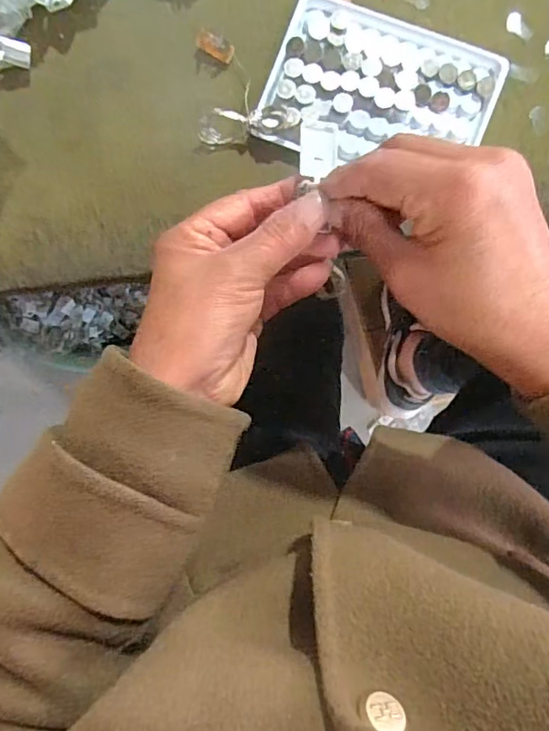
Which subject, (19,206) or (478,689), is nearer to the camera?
(478,689)

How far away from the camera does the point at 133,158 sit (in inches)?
12.46

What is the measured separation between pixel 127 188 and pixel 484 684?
0.301 m

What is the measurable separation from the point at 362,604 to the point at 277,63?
291mm

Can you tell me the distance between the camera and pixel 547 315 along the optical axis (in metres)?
0.211

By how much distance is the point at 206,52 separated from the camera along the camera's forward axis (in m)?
0.308

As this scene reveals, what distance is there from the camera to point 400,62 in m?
0.303

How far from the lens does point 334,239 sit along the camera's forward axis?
0.270m

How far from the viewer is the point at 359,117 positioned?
307 millimetres

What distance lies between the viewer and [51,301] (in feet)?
2.717

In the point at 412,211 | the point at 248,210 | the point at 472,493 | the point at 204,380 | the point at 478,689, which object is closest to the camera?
the point at 478,689

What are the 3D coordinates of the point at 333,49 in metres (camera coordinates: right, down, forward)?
(0.034, -0.185, 0.305)

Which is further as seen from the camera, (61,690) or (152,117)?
(152,117)

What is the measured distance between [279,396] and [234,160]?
22.4cm

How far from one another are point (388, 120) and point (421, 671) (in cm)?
28.1

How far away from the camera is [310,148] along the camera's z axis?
265 millimetres

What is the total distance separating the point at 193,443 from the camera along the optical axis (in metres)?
0.233

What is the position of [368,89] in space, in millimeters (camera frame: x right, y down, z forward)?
(55, -161, 303)

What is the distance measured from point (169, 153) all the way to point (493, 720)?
315 mm

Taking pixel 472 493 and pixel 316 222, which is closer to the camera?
pixel 316 222

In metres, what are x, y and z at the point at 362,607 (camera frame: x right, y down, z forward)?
(0.033, 0.091, 0.197)

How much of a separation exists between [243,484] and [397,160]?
26.3cm

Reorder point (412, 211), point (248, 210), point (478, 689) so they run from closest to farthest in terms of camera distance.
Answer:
point (478, 689)
point (412, 211)
point (248, 210)
